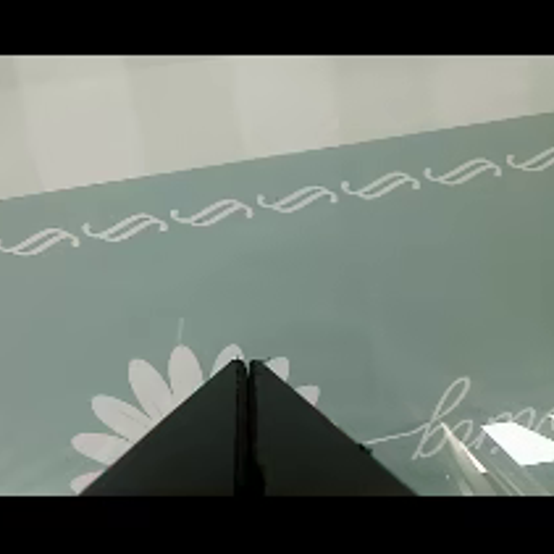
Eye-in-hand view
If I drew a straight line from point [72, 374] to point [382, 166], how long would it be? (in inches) 6in.
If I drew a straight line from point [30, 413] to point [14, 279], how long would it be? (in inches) 2in.
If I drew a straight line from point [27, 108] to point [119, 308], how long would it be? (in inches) 3in.
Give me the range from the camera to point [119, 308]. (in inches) 10in.
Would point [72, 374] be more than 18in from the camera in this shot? Nope.
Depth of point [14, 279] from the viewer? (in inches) 10in.
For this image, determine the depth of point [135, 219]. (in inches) 10in.
